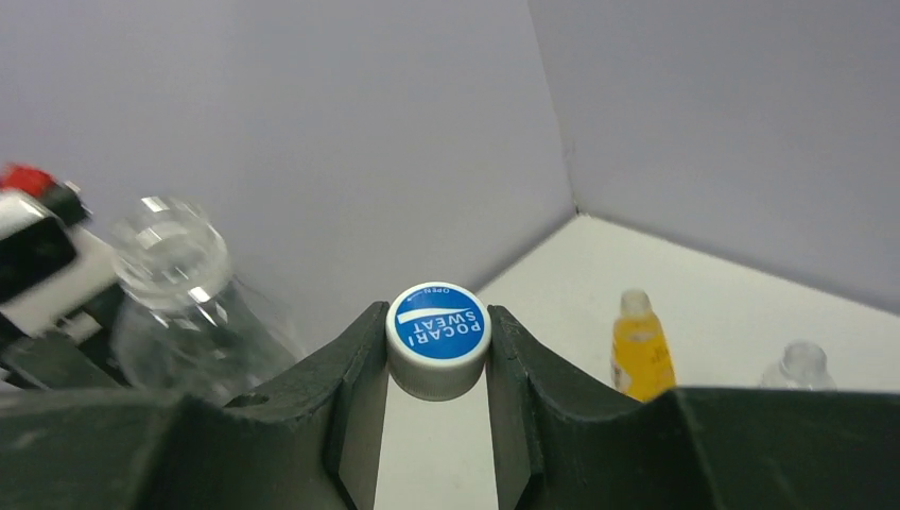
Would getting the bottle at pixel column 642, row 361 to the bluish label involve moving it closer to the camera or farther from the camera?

closer

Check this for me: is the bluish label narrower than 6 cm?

yes

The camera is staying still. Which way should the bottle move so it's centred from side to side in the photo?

left

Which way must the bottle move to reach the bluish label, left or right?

left

